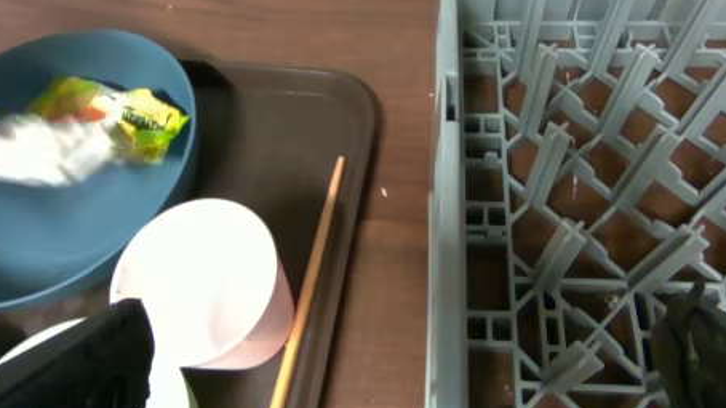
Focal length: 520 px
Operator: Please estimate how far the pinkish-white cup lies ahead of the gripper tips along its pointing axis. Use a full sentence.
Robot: Along the gripper's pointing direction, the pinkish-white cup lies ahead of the fingertips by 12.2 cm.
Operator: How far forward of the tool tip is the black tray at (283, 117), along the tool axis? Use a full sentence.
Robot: Projected onto the approach axis, the distance from the fingertips to the black tray comes to 28.5 cm.
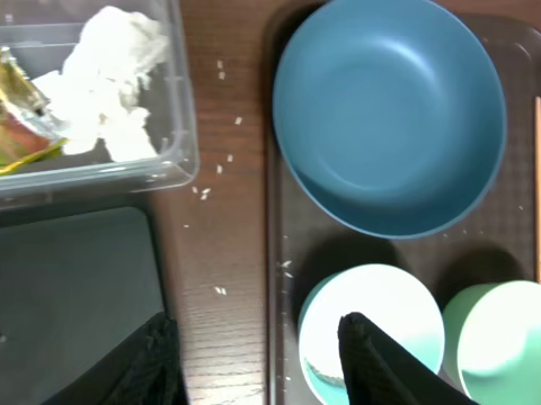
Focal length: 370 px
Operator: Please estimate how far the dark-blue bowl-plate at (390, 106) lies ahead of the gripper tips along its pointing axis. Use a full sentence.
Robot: Along the gripper's pointing direction, the dark-blue bowl-plate lies ahead of the fingertips by 27.3 cm.
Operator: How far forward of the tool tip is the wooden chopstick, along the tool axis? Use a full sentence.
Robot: Projected onto the approach axis, the distance from the fingertips to the wooden chopstick comes to 30.7 cm.
